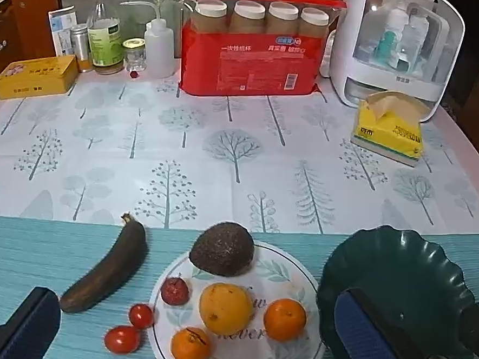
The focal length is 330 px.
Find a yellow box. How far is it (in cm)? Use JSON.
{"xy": [44, 75], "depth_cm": 61.9}
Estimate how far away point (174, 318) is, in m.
0.341
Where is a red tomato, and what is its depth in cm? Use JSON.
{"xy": [122, 339], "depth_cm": 30.0}
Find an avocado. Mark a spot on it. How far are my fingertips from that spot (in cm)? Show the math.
Where the fingertips would meet: pixel (193, 283), depth ≈ 13.1 cm
Avocado: pixel (221, 251), depth ≈ 34.2 cm
Forward = object depth − fingertip depth = 34.2 − 13.1 = 21.1 cm
Right of the fingertips ≈ 2.9 cm
Down from the fingertips ≈ 2.2 cm
Total distance = √(forward² + right² + down²) = √(21.1² + 2.9² + 2.2²) = 21.4 cm
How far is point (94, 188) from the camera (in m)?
0.464
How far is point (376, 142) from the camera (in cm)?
52.1
